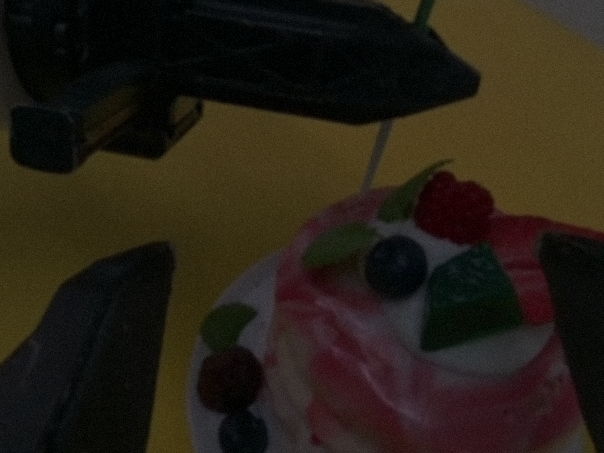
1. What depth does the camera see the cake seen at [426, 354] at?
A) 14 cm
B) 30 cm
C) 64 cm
A) 14 cm
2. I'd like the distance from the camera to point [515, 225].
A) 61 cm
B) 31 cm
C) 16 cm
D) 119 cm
C) 16 cm
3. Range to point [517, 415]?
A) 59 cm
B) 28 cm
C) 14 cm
C) 14 cm
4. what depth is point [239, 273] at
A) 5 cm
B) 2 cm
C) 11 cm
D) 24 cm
D) 24 cm
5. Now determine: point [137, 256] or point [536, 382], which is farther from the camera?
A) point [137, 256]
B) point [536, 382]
B) point [536, 382]
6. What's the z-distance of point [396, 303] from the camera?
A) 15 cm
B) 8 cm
A) 15 cm
